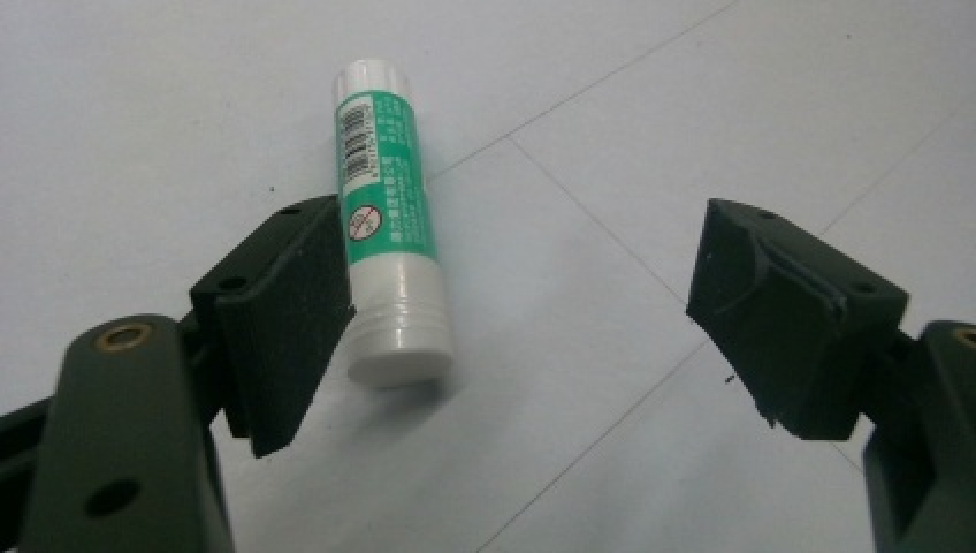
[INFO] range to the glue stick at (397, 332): 11.1 cm
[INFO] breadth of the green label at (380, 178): 2.1 cm
